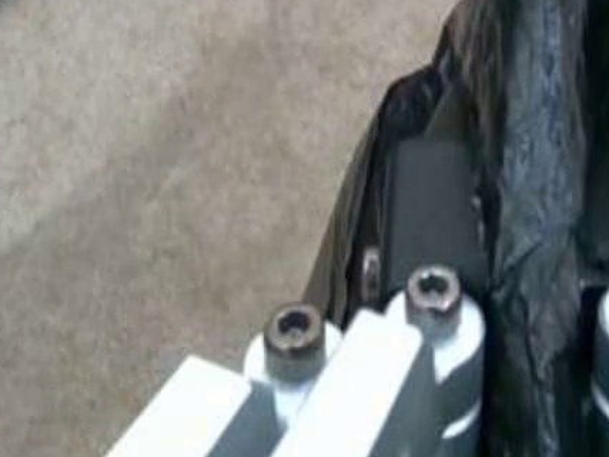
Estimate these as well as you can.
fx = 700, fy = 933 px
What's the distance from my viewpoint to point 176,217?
~52.2 cm
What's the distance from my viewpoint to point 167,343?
~47.7 cm
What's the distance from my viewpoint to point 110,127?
~54.6 cm
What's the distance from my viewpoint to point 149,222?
~51.6 cm
